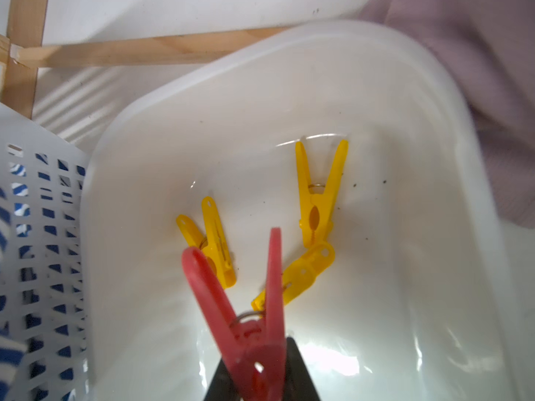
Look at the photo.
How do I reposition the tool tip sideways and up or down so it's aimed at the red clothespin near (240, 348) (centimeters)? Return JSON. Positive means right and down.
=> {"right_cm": -0.6, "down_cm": -2.1}
